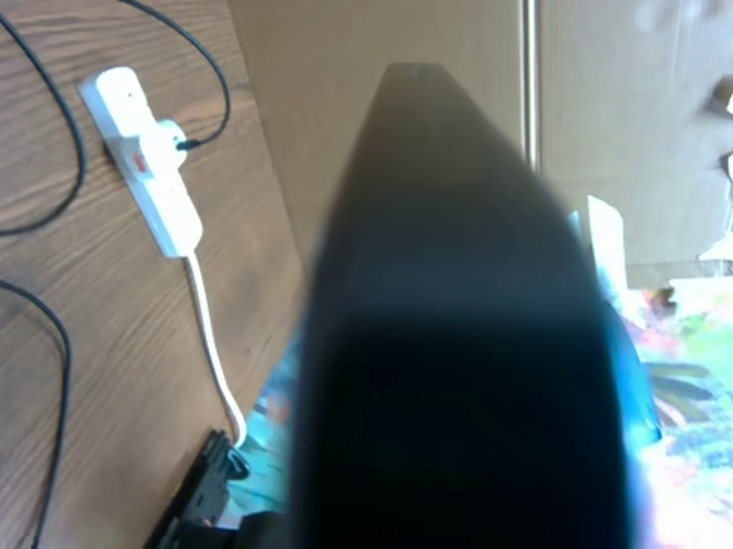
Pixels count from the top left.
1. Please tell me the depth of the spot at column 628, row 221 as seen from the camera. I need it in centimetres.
The depth is 81.3 centimetres.
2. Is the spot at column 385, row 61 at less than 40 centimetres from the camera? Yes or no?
no
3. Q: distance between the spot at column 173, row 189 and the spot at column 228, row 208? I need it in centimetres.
I'd say 17.1 centimetres.
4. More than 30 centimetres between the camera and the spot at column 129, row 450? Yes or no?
yes
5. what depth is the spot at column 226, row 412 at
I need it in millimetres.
686 millimetres from the camera.
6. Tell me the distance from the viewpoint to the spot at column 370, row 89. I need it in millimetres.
Estimated at 779 millimetres.
